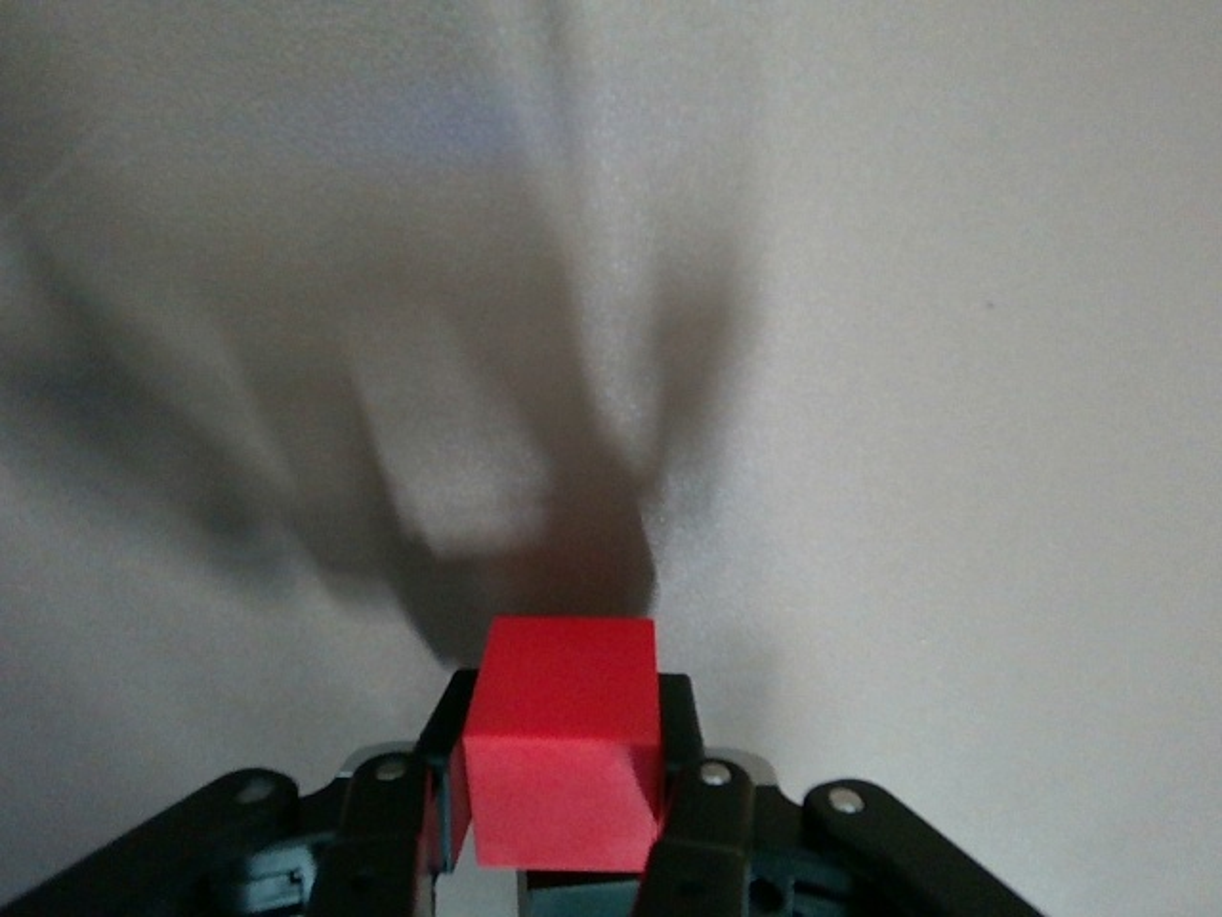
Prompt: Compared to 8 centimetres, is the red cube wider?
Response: No.

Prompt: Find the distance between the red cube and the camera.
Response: The camera is 13.0 centimetres from the red cube.

